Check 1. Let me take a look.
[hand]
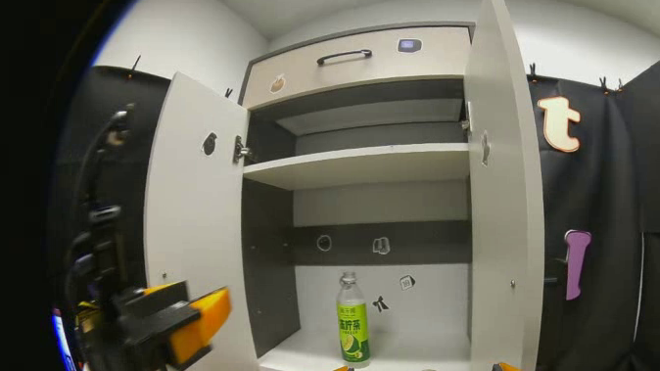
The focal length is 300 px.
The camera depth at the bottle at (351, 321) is 519 millimetres.
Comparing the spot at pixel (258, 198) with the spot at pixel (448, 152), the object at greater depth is the spot at pixel (258, 198).
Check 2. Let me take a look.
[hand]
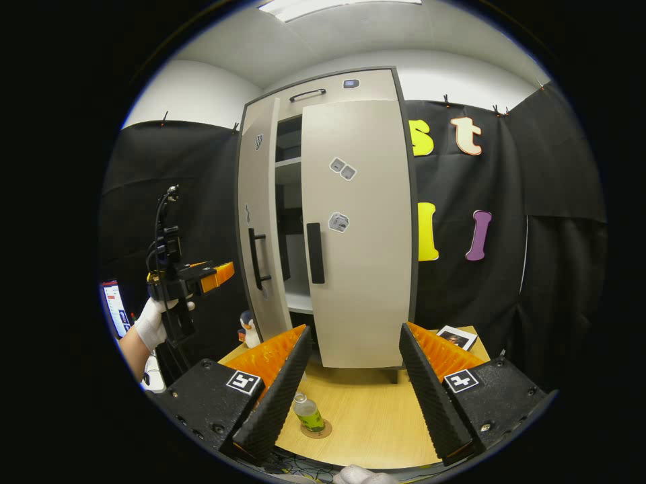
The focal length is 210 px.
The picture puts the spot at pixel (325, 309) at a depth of 519 millimetres.
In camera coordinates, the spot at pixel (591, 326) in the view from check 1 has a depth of 643 millimetres.
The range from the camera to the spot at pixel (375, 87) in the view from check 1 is 595 millimetres.
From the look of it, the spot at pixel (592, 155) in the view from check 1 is 814 millimetres from the camera.
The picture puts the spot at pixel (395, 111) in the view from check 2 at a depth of 376 millimetres.
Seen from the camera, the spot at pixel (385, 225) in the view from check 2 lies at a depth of 438 millimetres.
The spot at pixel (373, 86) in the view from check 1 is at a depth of 591 millimetres.
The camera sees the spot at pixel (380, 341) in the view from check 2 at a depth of 479 millimetres.
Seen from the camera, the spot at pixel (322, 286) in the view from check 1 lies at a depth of 779 millimetres.
